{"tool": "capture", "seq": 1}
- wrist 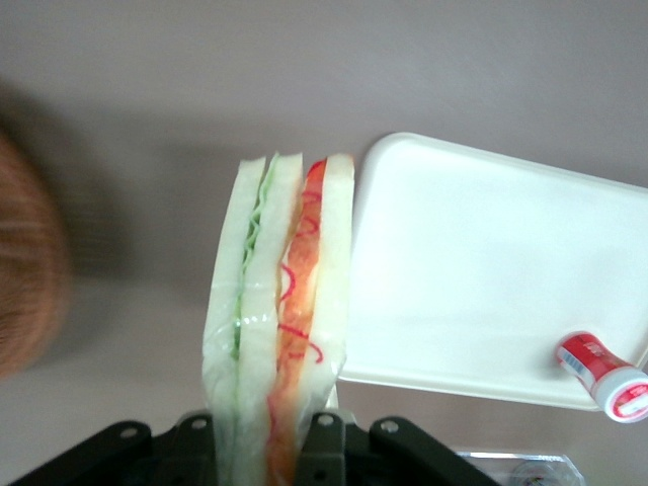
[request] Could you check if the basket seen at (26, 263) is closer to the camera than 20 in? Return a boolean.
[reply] true
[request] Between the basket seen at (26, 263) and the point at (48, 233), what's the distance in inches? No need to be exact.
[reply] 2 in
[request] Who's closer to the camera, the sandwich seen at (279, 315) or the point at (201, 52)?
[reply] the sandwich seen at (279, 315)
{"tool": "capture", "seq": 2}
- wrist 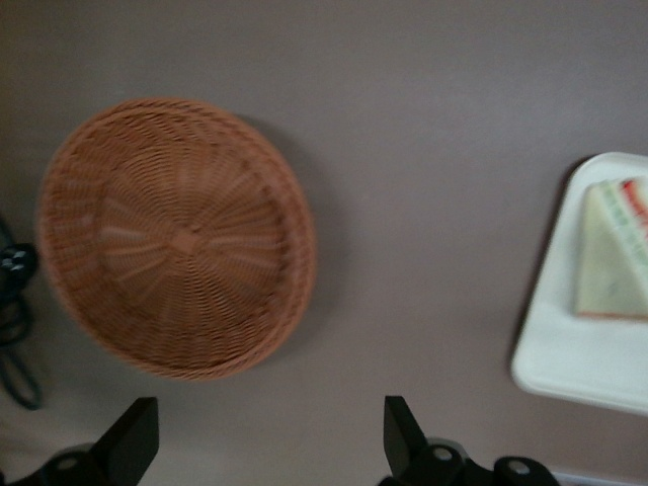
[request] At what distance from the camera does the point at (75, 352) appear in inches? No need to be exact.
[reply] 19 in
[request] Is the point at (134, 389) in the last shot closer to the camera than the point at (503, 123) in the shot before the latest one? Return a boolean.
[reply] false
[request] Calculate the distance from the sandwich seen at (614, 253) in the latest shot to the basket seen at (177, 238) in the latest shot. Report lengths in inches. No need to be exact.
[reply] 18 in
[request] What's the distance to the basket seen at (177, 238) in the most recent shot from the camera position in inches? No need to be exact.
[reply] 17 in
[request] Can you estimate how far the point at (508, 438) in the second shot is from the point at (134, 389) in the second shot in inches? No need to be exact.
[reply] 18 in
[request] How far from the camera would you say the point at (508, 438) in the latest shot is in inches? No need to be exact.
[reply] 18 in
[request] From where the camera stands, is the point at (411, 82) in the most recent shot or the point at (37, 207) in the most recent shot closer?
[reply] the point at (411, 82) in the most recent shot
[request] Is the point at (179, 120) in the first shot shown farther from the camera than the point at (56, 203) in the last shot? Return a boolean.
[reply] false
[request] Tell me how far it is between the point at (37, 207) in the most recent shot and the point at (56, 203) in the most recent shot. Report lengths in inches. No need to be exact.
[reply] 3 in
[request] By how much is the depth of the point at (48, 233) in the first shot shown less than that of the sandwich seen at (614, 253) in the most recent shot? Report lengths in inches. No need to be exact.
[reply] 4 in
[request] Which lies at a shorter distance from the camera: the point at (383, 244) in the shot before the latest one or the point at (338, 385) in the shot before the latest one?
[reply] the point at (383, 244) in the shot before the latest one
